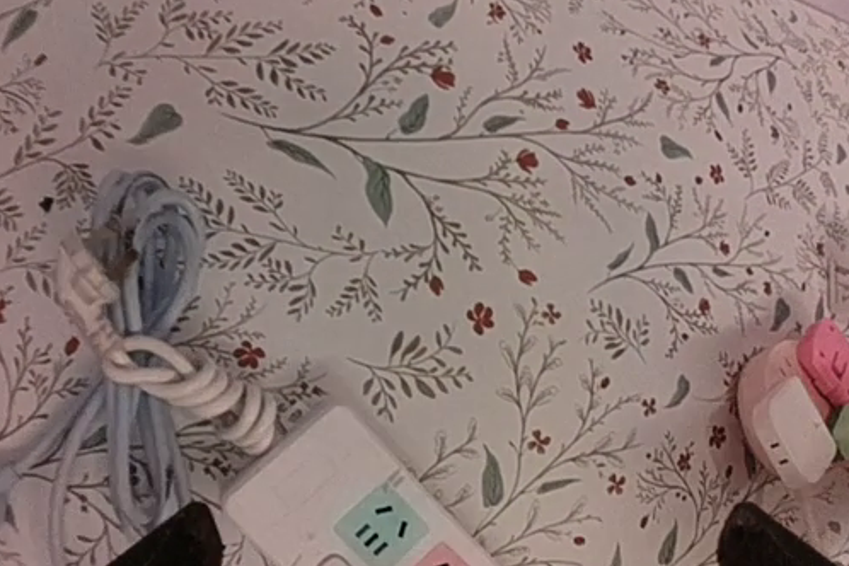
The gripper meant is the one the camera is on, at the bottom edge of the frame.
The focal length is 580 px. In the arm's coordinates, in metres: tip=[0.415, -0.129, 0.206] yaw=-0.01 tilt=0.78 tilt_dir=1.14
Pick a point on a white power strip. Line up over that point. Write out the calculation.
White power strip: pixel (328, 503)
Spot straight below the gripper: (326, 457)
Offset right in the image ≈ 0.000 m
Offset up in the image ≈ -0.022 m
Image right, in the arm's axes = (cos(yaw), sin(yaw)) = (cos(-0.01), sin(-0.01)) = (1.000, -0.010)
Image up, in the arm's axes = (-sin(yaw), cos(yaw)) = (0.010, 1.000)
Move = offset right × image right + offset up × image up = 0.000 × (1.000, -0.010) + (-0.022) × (0.010, 1.000) = (0.000, -0.022) m
Target = tip + move = (0.415, -0.129) + (0.000, -0.022) = (0.415, -0.151) m
Length of the move = √(0.000² + (-0.022)²) = 0.022 m
Lined up before the move (within 0.02 m)? 0.022 ≥ 0.02, so no
